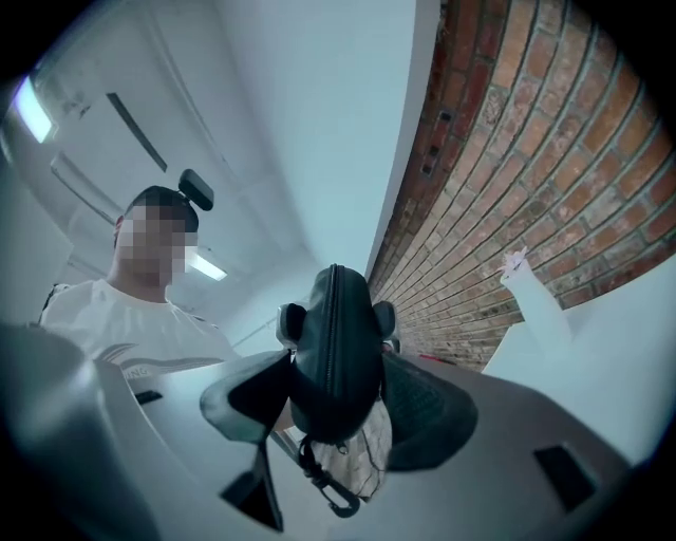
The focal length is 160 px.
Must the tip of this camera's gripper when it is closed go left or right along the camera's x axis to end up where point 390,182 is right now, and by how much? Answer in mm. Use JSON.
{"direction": "right", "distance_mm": 198}

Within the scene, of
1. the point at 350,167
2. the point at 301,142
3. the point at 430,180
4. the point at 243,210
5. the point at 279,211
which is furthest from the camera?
the point at 279,211

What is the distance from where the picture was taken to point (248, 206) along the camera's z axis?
1.894m

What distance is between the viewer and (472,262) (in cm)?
52.2

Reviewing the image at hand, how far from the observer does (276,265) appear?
316.4cm

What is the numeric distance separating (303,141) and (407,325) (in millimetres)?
1727

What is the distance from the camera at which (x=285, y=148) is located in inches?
39.90

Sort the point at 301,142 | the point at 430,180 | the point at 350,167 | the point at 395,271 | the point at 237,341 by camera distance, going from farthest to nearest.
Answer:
the point at 237,341 > the point at 395,271 > the point at 301,142 > the point at 350,167 > the point at 430,180

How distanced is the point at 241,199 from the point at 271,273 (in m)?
1.701

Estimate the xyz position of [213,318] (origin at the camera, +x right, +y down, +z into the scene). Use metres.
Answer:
(-2.844, 1.031, 3.099)

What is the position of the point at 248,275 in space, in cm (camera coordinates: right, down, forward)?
(-178.5, 2.4, 300.4)

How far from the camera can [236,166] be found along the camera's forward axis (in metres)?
1.378

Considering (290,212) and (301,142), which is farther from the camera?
(290,212)

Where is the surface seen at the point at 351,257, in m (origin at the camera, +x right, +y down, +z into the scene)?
(0.118, -0.136, 1.287)

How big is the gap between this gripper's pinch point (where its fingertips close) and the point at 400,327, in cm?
179.0

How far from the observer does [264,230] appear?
2409 millimetres

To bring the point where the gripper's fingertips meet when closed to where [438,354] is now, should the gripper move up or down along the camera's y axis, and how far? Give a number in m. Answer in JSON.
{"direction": "down", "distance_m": 0.651}

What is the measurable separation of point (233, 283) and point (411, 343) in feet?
10.738

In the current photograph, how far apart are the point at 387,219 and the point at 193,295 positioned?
365.5 cm

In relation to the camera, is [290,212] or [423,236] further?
[290,212]

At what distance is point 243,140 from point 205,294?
115.81 inches

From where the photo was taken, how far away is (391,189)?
0.552m

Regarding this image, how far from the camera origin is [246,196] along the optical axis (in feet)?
5.754

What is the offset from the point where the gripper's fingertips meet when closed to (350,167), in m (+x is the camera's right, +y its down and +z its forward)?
(0.065, -0.513, 0.506)

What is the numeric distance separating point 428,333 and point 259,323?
306.5cm

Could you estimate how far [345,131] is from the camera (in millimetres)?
484
